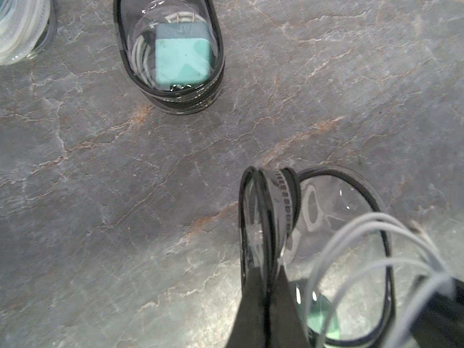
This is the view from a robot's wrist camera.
The teal charger block at <184, 56>: how wide? Roughly is fine. Tell me briefly.
Answer: Roughly 4 cm.
What's the camera's distance to the teal charger block at <184, 56>? Roughly is fine. Tell me briefly.
Answer: About 17 cm.
